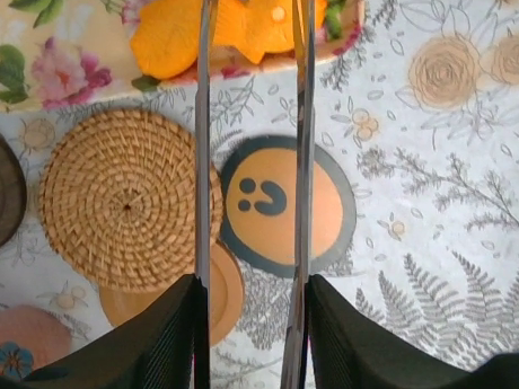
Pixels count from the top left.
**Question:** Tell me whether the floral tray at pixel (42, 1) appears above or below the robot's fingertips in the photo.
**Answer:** above

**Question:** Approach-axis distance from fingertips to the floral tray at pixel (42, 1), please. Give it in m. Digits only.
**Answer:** 0.168

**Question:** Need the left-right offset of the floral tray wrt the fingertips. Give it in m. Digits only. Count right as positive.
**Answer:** -0.114

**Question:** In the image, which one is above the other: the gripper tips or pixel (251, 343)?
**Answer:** the gripper tips

